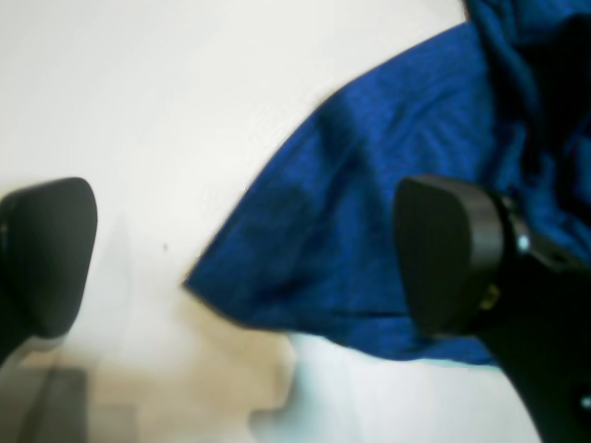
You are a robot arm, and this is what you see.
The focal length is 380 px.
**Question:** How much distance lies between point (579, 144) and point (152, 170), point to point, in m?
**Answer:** Around 0.197 metres.

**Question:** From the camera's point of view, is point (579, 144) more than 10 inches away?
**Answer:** No.

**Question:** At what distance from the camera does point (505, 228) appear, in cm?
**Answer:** Somewhere near 7.0 centimetres.

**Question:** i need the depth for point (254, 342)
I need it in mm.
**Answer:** Looks like 136 millimetres.

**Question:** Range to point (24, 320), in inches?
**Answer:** Depth: 2.6 inches.

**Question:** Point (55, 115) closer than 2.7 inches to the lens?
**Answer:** No.

